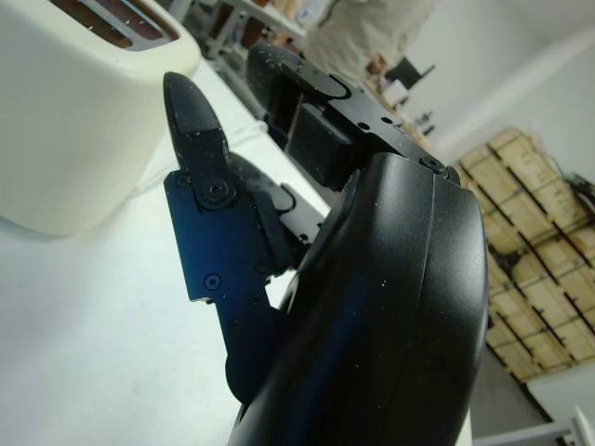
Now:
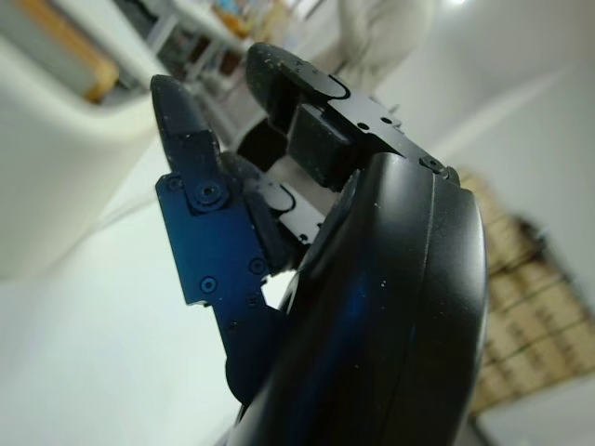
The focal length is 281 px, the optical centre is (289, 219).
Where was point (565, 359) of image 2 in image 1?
out of view
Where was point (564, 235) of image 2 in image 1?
out of view
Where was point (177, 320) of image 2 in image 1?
hidden
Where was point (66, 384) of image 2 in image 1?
[122, 338]
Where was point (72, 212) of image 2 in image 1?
[113, 164]
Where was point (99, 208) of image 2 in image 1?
[139, 166]
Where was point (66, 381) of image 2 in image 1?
[122, 335]
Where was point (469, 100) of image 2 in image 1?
[516, 52]
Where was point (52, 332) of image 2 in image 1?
[105, 289]
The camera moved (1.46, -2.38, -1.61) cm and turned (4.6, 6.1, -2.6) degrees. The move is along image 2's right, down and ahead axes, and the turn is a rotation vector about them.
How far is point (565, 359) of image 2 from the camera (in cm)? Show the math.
In image 1: out of view, so can't triangulate
Estimated depth ≈ 241.9 cm
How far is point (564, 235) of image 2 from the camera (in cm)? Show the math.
In image 1: out of view, so can't triangulate
Estimated depth ≈ 255.7 cm
